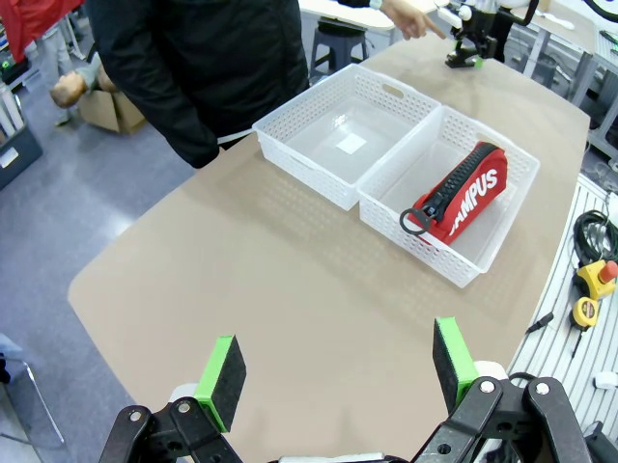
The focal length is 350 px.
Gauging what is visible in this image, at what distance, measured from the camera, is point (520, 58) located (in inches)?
100.06

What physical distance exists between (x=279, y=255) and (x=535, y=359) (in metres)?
0.513

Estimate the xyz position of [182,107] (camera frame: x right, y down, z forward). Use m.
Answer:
(-0.239, -0.242, 0.593)

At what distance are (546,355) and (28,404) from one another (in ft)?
6.464

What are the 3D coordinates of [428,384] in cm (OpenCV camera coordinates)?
(15.2, 18.9, 40.9)

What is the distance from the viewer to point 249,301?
18.77 inches

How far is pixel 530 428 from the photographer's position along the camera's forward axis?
0.243 ft

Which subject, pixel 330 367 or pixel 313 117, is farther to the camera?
pixel 313 117

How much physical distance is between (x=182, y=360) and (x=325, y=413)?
201mm

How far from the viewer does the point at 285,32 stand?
645 mm

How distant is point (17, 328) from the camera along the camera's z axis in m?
1.345

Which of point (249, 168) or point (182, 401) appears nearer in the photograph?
point (182, 401)

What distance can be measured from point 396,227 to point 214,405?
421mm

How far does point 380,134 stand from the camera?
659 millimetres

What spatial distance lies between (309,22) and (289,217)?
2.918 metres

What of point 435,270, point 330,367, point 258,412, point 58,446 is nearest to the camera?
point 258,412

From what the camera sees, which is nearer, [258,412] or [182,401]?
[182,401]

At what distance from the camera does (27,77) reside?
285.5 cm

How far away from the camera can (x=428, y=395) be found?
0.401m

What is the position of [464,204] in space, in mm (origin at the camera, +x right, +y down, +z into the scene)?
(230, -49, 488)

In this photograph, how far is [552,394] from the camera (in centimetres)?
7.3

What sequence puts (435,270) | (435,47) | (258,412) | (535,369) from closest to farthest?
(258,412) → (435,270) → (535,369) → (435,47)

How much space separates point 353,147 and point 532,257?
0.378 meters
